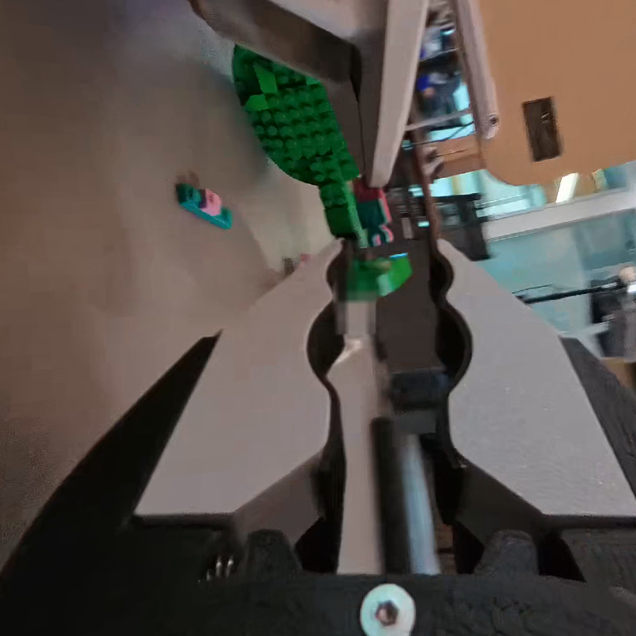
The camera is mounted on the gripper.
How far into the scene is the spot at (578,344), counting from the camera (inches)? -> 3.4
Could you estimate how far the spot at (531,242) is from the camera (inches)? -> 154.5
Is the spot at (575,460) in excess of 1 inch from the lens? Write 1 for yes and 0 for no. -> 1
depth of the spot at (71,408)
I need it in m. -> 0.122
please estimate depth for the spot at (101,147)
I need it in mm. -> 145
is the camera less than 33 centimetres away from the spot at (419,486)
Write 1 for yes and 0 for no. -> 0
